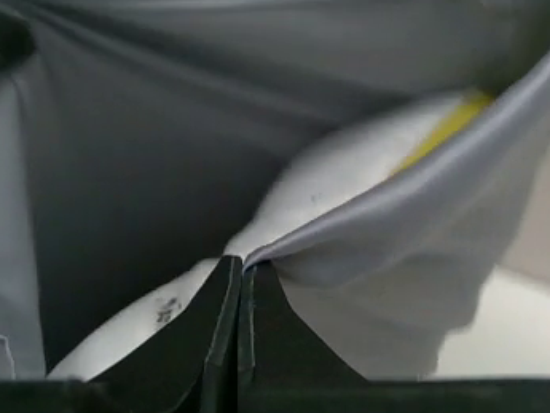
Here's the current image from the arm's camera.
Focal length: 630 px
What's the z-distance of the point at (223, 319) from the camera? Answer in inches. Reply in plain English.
In camera coordinates, the point at (223, 319) has a depth of 4.0 in.
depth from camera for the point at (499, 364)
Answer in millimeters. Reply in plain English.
The point at (499, 364) is at a depth of 671 mm.
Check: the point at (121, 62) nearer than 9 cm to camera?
no
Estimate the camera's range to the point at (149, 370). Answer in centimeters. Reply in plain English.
From the viewpoint of this photo, the point at (149, 370) is 8.1 cm away.
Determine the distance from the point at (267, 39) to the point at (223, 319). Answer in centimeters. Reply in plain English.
The distance of the point at (267, 39) from the point at (223, 319) is about 12.9 cm.
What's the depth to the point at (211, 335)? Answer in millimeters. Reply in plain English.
The z-distance from the camera to the point at (211, 335) is 95 mm.
